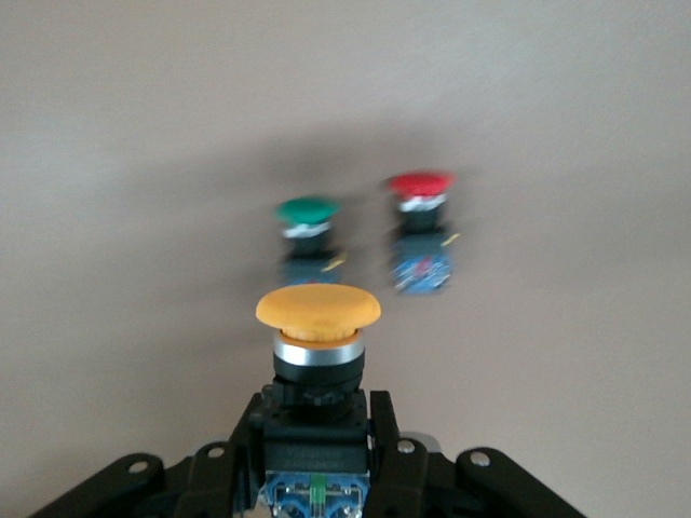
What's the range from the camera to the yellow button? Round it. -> Roughly 13cm
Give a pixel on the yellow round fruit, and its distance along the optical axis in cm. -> Yellow round fruit not found
